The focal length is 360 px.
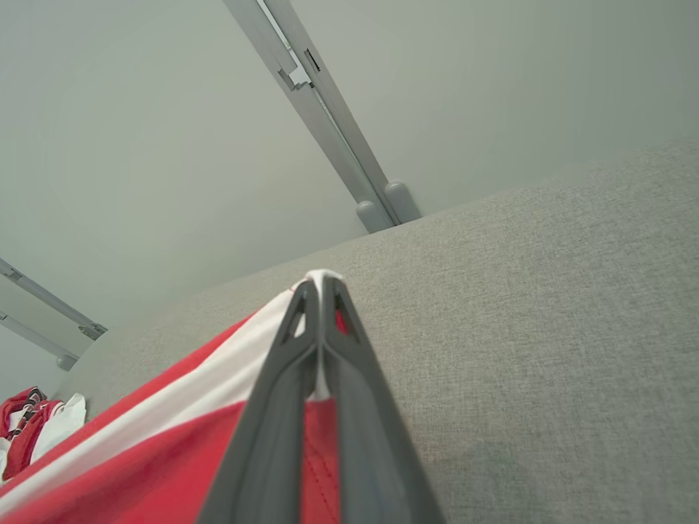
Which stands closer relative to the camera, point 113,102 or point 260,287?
point 260,287

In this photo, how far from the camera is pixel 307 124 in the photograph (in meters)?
0.563

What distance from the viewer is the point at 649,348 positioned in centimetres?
18.7

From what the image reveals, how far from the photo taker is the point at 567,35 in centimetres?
47.0

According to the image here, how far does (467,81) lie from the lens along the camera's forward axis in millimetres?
515

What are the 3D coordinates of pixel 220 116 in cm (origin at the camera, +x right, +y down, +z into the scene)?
(-20.5, -23.4, 55.3)

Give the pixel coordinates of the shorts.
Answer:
(169, 451)

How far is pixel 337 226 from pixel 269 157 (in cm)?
18.8

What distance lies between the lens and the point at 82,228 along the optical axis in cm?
75.0

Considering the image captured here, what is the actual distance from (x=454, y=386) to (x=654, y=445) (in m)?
0.087

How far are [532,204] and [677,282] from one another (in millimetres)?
110

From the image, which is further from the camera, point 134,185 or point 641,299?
point 134,185

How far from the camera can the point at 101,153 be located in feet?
2.005

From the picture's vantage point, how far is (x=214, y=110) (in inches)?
21.58

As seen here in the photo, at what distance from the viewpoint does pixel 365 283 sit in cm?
31.5

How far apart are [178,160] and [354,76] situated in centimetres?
34.0

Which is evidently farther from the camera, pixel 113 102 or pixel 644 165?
pixel 113 102

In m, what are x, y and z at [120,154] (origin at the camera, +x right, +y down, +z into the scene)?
(-0.416, -0.197, 0.610)
